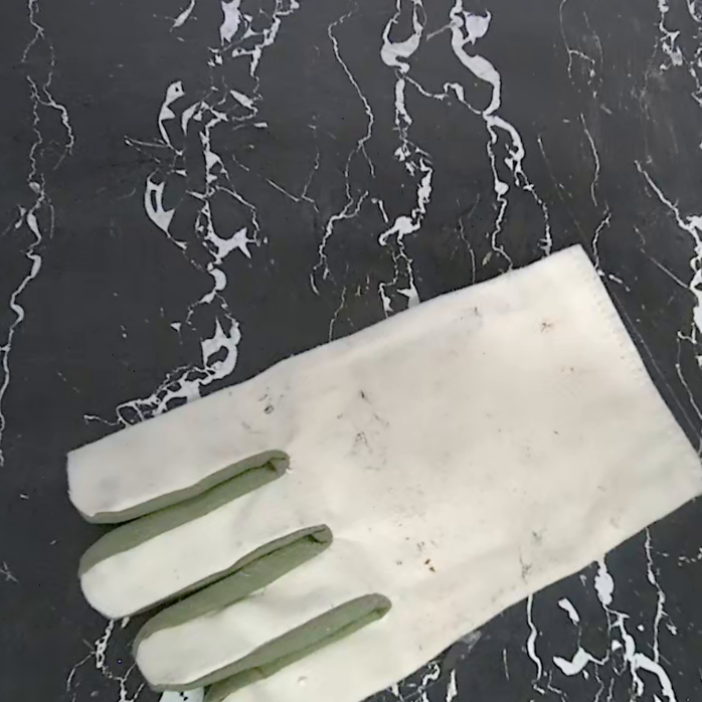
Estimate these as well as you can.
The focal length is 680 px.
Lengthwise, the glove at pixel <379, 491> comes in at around 0.242m.
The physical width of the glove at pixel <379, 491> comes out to 0.133m.
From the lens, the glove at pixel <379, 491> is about 0.286m away.
